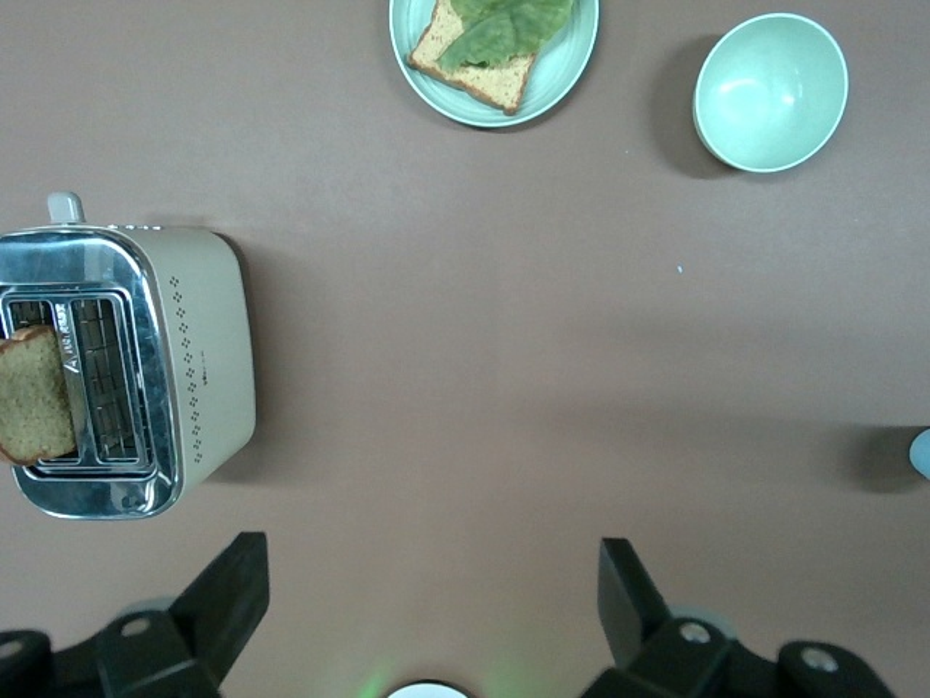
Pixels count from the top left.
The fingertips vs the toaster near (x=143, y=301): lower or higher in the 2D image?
lower

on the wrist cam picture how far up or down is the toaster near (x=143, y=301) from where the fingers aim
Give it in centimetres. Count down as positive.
-8.0

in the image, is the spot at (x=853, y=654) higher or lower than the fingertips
lower

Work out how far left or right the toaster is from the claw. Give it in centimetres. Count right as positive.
-25.3

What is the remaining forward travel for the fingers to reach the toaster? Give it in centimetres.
29.4

